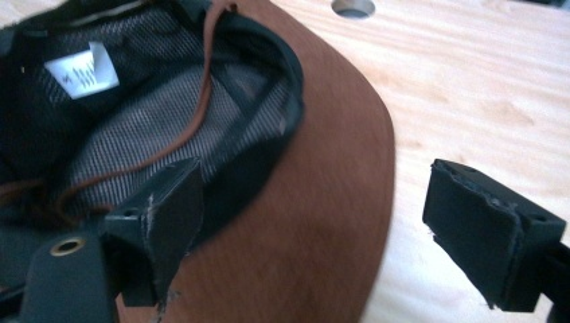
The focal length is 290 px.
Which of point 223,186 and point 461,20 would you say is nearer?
point 223,186

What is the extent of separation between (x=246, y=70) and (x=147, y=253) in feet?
0.692

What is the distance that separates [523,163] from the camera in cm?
22.3

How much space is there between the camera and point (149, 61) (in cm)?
25.3

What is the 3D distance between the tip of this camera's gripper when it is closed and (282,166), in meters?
0.109

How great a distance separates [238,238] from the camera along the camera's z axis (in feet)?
0.630

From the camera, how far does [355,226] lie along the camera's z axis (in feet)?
0.643

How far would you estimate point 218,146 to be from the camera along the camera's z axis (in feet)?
0.727

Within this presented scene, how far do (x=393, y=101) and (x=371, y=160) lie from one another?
7.0 centimetres

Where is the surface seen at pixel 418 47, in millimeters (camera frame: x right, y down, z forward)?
(138, -117, 300)

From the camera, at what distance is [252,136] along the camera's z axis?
219 millimetres

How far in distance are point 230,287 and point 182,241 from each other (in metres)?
0.109

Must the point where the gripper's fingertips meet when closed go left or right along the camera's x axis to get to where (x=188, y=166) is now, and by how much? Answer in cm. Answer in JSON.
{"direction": "left", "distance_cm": 3.8}

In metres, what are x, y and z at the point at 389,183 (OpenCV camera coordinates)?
(0.077, 0.017, 0.214)

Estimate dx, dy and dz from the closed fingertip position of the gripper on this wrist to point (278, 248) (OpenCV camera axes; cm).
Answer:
(-1.2, 5.0, 7.6)

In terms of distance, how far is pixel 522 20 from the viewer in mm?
321

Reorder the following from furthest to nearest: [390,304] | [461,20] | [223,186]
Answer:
[461,20]
[223,186]
[390,304]

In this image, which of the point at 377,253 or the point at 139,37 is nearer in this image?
the point at 377,253

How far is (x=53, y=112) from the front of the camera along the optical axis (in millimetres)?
225

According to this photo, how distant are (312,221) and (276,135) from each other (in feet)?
0.224

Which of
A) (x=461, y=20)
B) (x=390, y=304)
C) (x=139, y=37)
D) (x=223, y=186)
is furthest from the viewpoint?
(x=461, y=20)

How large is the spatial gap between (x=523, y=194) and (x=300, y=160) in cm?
16.3

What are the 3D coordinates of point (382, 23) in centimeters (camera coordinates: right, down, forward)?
(10.9, -15.3, 32.3)

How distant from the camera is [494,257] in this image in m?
0.069

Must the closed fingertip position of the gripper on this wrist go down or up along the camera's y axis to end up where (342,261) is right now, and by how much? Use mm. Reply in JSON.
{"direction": "down", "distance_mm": 57}

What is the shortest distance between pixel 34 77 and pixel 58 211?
0.356ft

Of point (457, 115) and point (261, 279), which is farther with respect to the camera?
point (457, 115)
